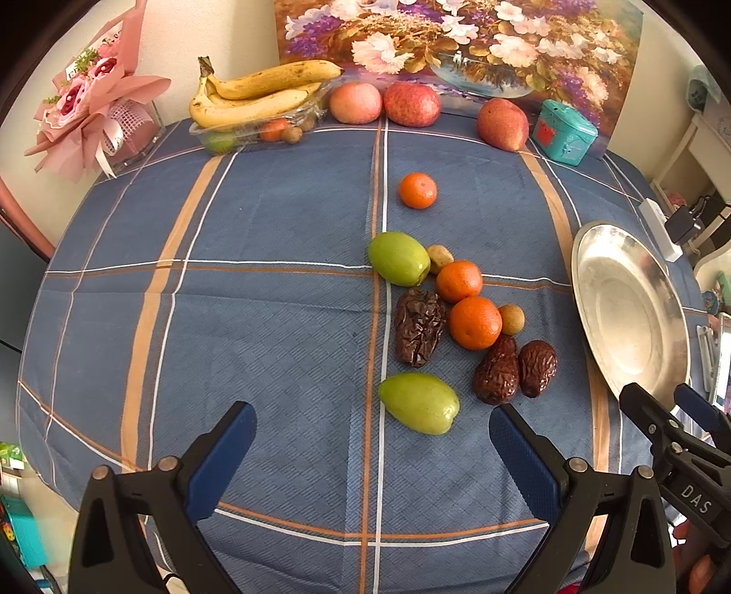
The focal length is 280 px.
> How wide should I open the fingers to get around the green mango located at 417,399?
34 millimetres
> Compare the depth of the orange located at 475,322 and the teal toy house located at 564,135. Which is farther?
The teal toy house
> Please report the distance between the lens and the green mango located at 417,399.
159 millimetres
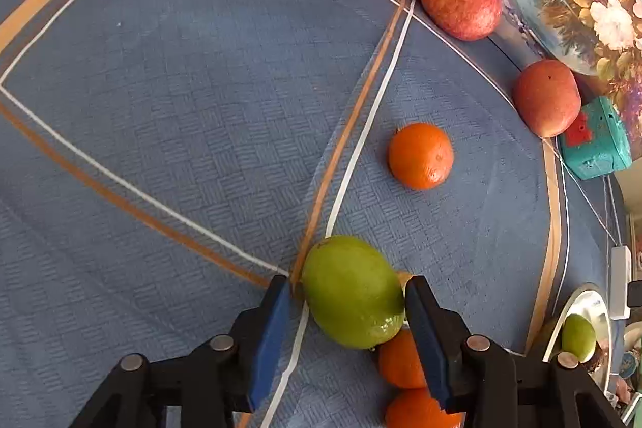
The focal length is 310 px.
> How wide should I open the fingers to get around the green fruit located at 353,292?
36 millimetres
> Compare the depth of the teal tin and the green fruit located at 353,292. Which is farther?
The teal tin
